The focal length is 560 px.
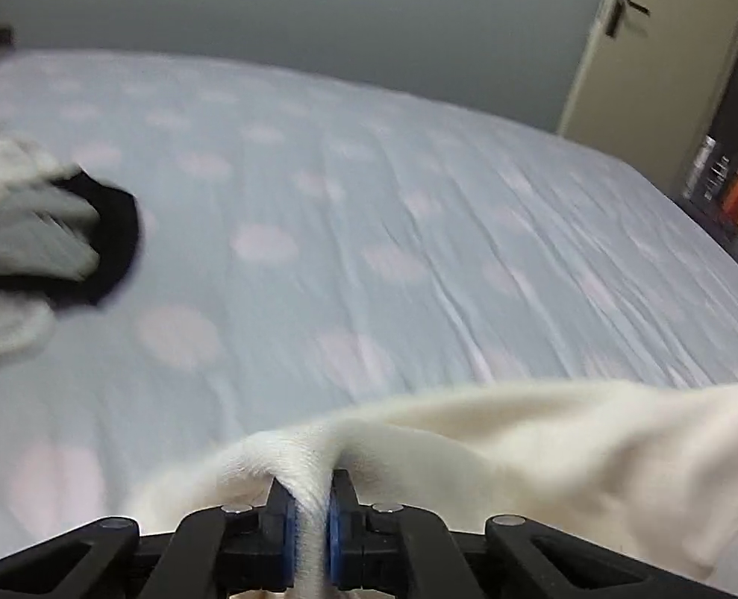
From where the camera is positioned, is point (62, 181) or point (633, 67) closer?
point (62, 181)

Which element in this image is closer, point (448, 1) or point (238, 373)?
point (238, 373)

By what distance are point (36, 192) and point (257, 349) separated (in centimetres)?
26.1

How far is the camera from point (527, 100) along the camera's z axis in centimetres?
210.5

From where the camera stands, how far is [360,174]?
32.30 inches

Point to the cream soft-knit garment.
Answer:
(536,443)

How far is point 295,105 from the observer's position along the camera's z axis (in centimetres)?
103.7

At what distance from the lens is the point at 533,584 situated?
7.3 cm

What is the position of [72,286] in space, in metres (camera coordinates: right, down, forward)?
(-0.248, -0.015, 0.421)

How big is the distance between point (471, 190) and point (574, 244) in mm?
189

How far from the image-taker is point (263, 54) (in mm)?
1905

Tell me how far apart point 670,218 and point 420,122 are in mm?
632

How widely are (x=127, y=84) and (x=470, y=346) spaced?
0.833 metres

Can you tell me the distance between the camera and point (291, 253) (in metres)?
0.586

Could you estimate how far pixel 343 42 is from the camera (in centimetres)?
192.2

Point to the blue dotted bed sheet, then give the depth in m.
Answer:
(387, 212), 0.731 m

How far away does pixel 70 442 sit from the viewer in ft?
1.062

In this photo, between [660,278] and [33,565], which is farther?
[660,278]

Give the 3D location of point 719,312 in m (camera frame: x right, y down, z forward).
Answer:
(0.607, 0.009, 0.822)
